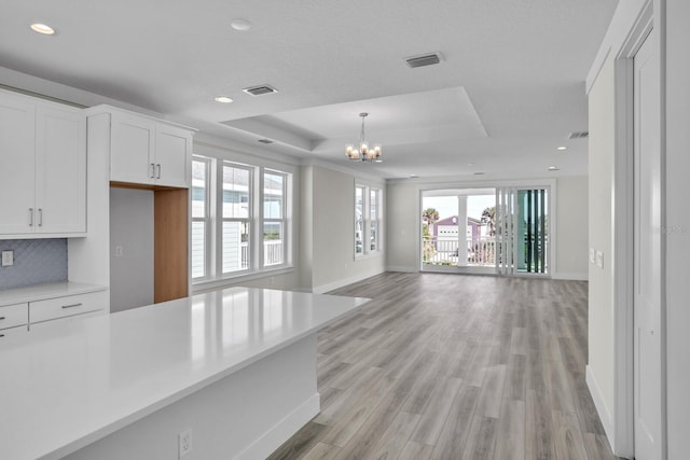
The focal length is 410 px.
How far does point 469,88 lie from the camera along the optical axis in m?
3.68

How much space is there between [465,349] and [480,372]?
64cm

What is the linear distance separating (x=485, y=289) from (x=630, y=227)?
20.0 ft

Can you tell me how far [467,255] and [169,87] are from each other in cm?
883

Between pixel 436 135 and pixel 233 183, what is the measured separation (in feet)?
10.0

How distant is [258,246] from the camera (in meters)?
6.52

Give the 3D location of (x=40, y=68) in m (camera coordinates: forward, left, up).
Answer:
(3.17, 2.36, 1.25)

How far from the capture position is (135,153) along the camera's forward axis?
370 centimetres

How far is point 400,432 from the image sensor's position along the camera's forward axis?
2.57 m

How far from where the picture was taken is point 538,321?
5488 millimetres

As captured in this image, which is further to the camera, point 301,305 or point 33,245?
point 33,245

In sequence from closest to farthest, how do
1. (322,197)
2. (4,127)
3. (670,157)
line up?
(670,157) < (4,127) < (322,197)

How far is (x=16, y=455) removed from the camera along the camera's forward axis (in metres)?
0.87

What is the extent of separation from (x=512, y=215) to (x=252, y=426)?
9.14 m

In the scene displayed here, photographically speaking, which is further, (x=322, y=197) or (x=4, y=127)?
(x=322, y=197)

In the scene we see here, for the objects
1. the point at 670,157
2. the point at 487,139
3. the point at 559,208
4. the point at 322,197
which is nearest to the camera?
the point at 670,157

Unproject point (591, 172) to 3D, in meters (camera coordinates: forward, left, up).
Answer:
(3.19, -1.92, 0.45)

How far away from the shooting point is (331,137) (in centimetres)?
660

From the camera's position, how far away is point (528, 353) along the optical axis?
162 inches

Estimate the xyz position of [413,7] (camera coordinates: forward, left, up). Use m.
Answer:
(2.29, -0.38, 1.25)

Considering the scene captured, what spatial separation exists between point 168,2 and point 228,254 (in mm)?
4126

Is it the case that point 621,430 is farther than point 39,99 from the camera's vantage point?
No

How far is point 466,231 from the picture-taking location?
425 inches
